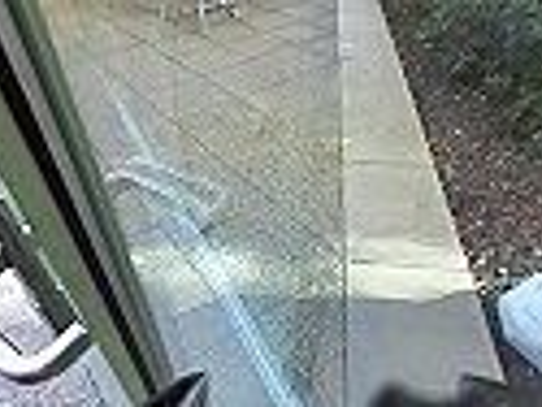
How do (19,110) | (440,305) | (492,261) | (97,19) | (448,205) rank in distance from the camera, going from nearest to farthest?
(19,110) < (97,19) < (440,305) < (492,261) < (448,205)

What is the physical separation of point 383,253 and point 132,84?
4.100ft

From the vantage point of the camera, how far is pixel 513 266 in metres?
1.437

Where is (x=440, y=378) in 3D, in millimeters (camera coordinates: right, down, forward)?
(478, 497, 1092)

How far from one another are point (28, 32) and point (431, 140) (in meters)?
2.056

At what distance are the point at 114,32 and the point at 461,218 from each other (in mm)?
1624

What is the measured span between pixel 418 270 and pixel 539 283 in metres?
0.359

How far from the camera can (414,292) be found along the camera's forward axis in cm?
130.5

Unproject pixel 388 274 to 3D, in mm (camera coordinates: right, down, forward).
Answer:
(408, 250, 1355)

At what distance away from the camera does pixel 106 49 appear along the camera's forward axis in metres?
0.294

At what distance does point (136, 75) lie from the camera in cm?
33.5

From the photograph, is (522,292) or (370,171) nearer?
(522,292)

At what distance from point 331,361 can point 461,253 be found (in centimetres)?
65.9

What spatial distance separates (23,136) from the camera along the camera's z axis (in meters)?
0.238

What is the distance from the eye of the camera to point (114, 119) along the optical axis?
1.050ft

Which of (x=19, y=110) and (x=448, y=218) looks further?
(x=448, y=218)

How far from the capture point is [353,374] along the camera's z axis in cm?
111.8

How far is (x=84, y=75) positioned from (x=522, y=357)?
4.508 ft

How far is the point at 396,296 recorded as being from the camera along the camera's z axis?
1.295 m

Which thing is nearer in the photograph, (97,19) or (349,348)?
(97,19)

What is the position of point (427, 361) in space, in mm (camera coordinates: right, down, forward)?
(454, 462, 1125)

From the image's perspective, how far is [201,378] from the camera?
0.440 ft

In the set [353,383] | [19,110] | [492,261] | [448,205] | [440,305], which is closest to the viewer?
[19,110]
